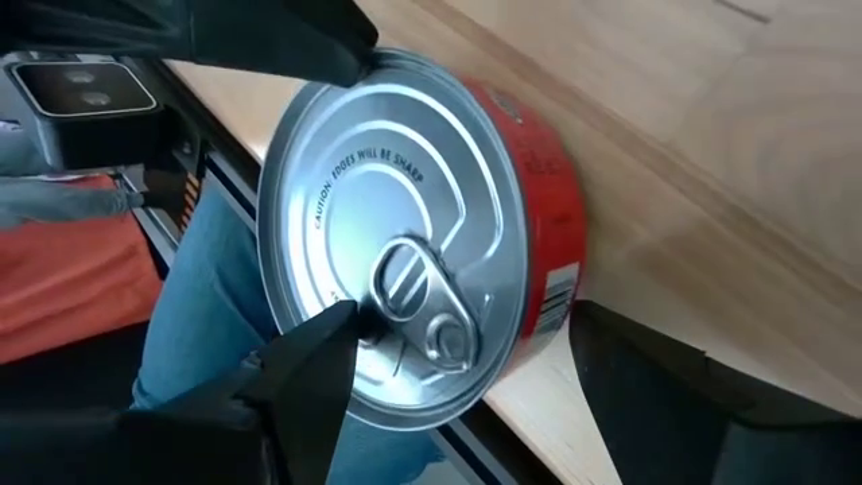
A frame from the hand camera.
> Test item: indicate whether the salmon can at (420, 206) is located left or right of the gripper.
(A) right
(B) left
B
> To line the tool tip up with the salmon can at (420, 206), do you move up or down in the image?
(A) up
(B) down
A
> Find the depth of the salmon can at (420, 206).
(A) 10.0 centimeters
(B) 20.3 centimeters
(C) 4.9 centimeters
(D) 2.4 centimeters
A
